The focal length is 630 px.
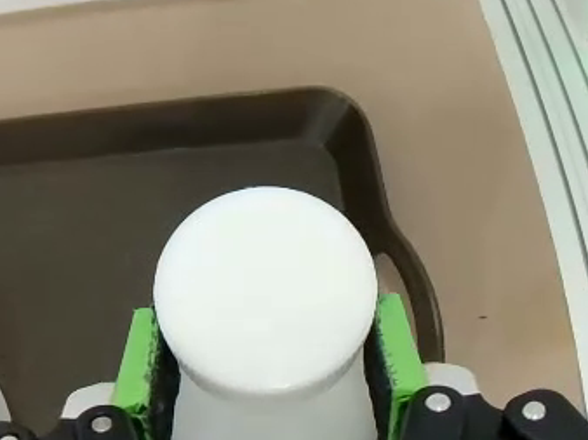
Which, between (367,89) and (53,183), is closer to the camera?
(53,183)

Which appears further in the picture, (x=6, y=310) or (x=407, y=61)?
(x=407, y=61)

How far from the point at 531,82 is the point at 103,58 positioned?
0.438 m

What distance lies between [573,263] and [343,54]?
0.299 meters

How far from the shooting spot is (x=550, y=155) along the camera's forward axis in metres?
0.584

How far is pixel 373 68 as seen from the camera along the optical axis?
39.9cm

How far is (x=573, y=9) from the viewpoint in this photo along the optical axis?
0.663 m

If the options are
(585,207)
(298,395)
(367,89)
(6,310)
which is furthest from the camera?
(585,207)

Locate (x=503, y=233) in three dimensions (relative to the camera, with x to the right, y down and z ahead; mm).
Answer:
(121, 9, 351)

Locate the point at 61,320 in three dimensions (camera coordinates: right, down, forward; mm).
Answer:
(-123, 56, 319)

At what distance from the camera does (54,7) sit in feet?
1.377

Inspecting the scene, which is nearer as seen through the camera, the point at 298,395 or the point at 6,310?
the point at 298,395

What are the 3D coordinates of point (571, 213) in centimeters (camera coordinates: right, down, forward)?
(26.3, -0.3, 56.0)

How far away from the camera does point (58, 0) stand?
41.7cm

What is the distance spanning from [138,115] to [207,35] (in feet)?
0.314

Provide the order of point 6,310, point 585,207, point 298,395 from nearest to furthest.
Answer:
point 298,395, point 6,310, point 585,207

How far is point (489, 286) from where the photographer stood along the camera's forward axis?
1.106 feet

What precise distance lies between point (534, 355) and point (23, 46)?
1.263ft

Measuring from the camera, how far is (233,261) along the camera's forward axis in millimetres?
134

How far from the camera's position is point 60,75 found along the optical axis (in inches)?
15.51

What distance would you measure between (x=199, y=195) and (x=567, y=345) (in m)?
0.223

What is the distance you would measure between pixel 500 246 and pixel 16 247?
0.902 feet

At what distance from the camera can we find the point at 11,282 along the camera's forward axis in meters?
0.327
